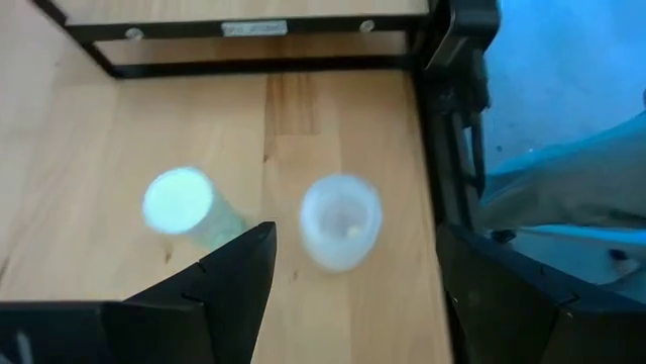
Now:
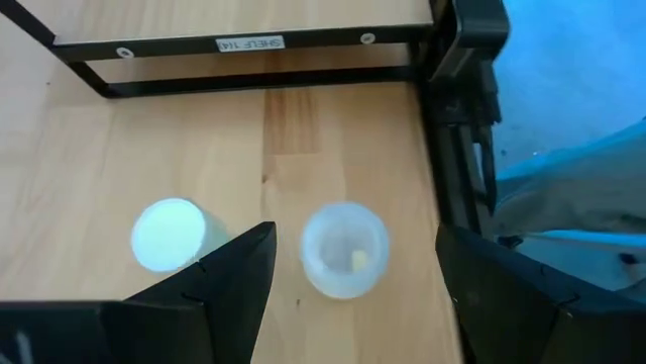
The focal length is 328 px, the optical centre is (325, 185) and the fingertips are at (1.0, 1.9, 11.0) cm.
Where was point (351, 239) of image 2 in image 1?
[347, 212]
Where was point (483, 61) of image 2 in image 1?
[475, 49]
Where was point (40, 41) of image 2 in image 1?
[55, 21]
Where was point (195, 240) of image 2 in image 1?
[202, 206]
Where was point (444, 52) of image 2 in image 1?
[439, 41]
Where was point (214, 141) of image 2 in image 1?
[217, 122]
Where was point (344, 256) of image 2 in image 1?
[340, 227]
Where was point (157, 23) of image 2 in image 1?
[167, 6]
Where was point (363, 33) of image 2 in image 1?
[363, 21]
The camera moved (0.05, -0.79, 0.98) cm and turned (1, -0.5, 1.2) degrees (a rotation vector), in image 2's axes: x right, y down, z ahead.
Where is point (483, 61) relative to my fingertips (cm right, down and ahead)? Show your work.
Match in image 1: (475, 49)
Lens distortion: small
Corrected for the turn = (475, 49) rotated by (-1, 0.5, -1.2) degrees = (475, 52)
Shift in y = 52 - 61 = -9 px, too small to triangulate
Depth ~ 16.2 cm
Right of the camera = (x - centre x) * depth / focal length = (483 - 325) * 16.2 / 328 = 7.8 cm
Down from the camera = (y - centre y) * depth / focal length = (61 - 185) * 16.2 / 328 = -6.1 cm
Offset = (right, down, depth) - fingertips = (7.8, -6.1, 16.2) - (1.0, 1.9, 11.0) = (6.8, -8.0, 5.2) cm
Would the fingertips close on that exact spot? no
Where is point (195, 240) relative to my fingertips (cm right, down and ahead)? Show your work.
Match in image 1: (202, 206)
Lens distortion: small
Corrected for the turn = (202, 206) rotated by (-1, 0.5, -1.2) degrees = (206, 214)
Shift in y = 214 - 240 = -26 px
Pixels from centre = 214 - 185 = 29 px
Depth = (focal length * move down - pixels from centre * move ahead) / shift = (328 * (-0.79) - 29 * 0.98) / (-26) = (-259.12 - 28.42) / (-26) = -287.54 / (-26) = 11.1 cm
Right of the camera = (x - centre x) * depth / focal length = (195 - 325) * 11.1 / 328 = -4.4 cm
Down from the camera = (y - centre y) * depth / focal length = (240 - 185) * 11.1 / 328 = 1.9 cm
Offset = (right, down, depth) - fingertips = (-4.4, 1.9, 11.1) - (1.0, 1.9, 11.0) = (-5.4, 0.0, 0.1) cm
Would the fingertips close on that exact spot? no
